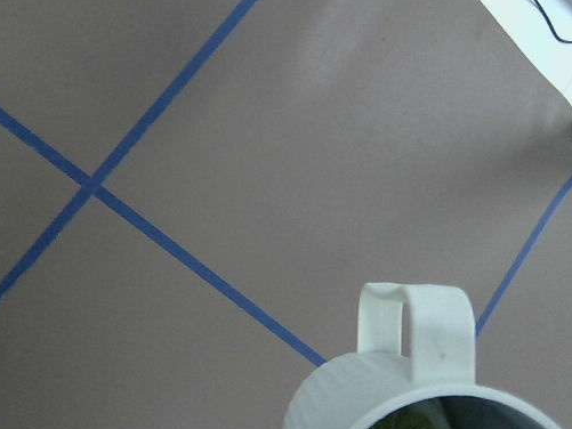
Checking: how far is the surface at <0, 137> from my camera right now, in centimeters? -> Seen from the camera, the surface at <0, 137> lies at a depth of 39.1 cm.
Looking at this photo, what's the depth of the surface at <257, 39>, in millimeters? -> The z-distance from the camera to the surface at <257, 39> is 473 mm.
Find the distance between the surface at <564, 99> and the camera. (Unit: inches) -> Looking through the camera, the surface at <564, 99> is about 24.3 in away.
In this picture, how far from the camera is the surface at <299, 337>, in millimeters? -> The surface at <299, 337> lies at roughly 489 mm from the camera.
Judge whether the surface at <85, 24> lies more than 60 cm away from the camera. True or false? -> false
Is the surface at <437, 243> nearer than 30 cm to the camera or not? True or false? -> false
